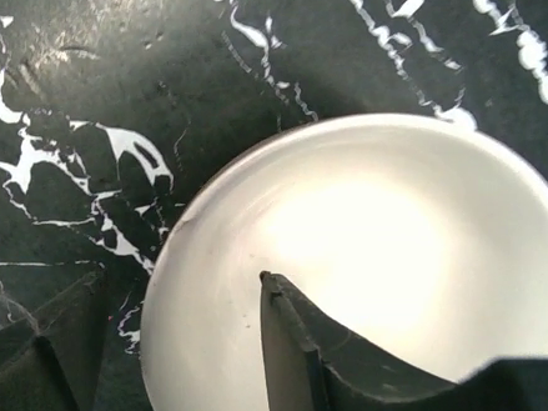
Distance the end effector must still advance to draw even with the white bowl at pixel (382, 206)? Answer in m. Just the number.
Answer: 0.030
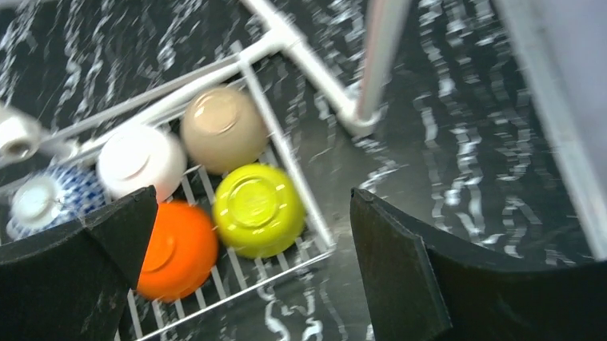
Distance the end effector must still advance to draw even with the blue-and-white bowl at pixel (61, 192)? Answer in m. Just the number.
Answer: 0.154
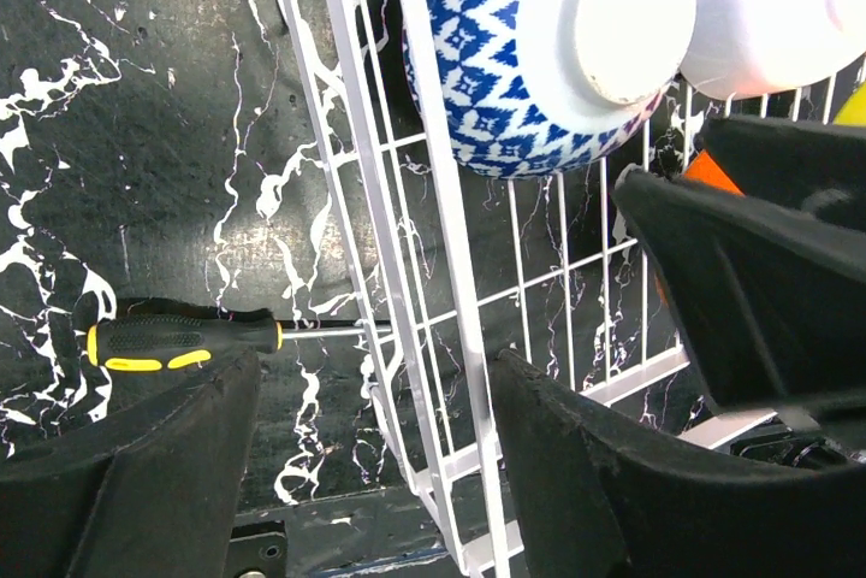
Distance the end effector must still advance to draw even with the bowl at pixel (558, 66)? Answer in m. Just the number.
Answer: 0.083
